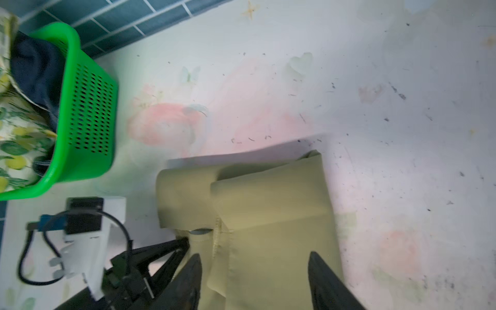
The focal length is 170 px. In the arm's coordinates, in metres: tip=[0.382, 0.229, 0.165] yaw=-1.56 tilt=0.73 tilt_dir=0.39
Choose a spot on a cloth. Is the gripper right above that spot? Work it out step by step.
Cloth: at (268, 203)
Where the gripper would land: (283, 225)
Error right in the image ≈ -0.014 m
Error up in the image ≈ 0.024 m
Image right, in the arm's axes = (cos(yaw), sin(yaw)) = (cos(-1.56), sin(-1.56)) = (0.011, -1.000)
Image up, in the arm's axes = (-sin(yaw), cos(yaw)) = (1.000, 0.011)
Move = error right * image right + error up * image up = -0.014 * (0.011, -1.000) + 0.024 * (1.000, 0.011) = (0.024, 0.014) m
Target = tip + move = (0.382, 0.229) + (0.024, 0.014) = (0.406, 0.243) m
Distance to move = sqrt(0.024^2 + 0.014^2) = 0.028 m
Lined up (within 0.02 m)? 0.028 >= 0.02, so no
